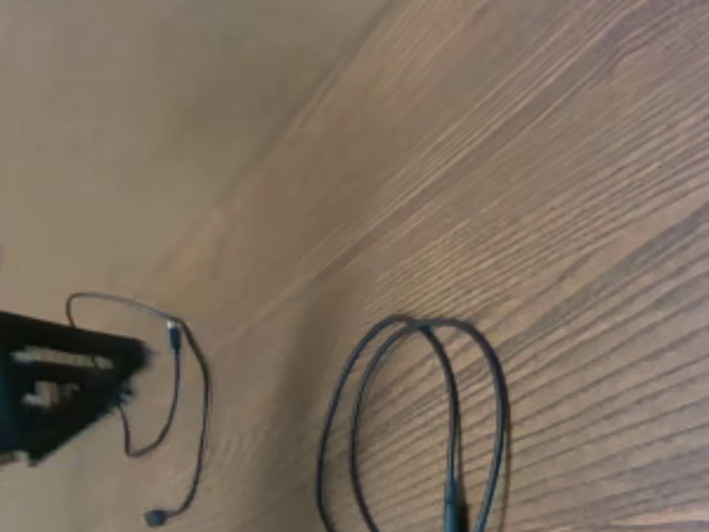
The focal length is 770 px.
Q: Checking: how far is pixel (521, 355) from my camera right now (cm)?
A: 39.4 cm, roughly.
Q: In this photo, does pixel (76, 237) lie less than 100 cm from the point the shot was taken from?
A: yes
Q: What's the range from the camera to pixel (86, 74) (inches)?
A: I'd say 24.3 in.
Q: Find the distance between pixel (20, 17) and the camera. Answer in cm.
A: It's about 55.7 cm away.
